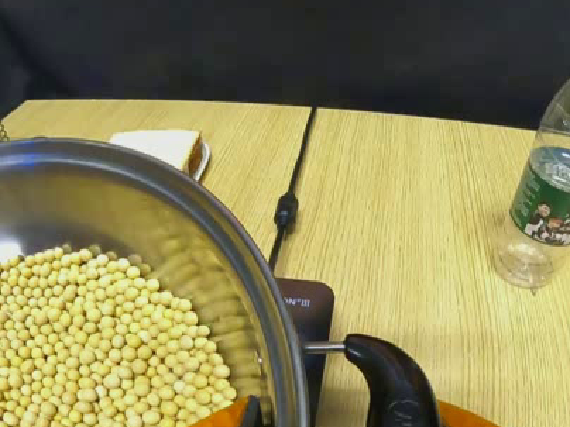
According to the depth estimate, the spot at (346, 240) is 37.3 centimeters from the camera.
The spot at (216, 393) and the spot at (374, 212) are 26.3 centimeters apart.
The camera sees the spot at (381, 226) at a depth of 38.5 centimeters.
